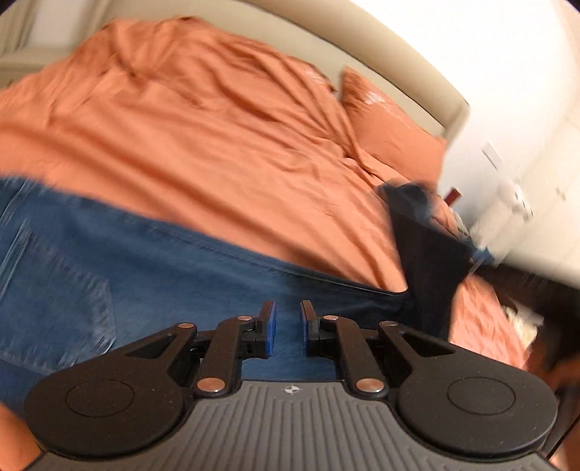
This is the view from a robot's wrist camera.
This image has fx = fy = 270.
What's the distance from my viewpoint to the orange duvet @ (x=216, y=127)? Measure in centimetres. 54.2cm.
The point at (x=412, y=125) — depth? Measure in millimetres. 1050mm.
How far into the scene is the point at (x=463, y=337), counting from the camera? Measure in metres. 0.479m.
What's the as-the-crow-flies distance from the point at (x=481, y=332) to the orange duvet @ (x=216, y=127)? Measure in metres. 0.828m.
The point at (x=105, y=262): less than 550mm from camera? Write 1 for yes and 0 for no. 1
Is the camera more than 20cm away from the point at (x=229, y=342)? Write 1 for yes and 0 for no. 0
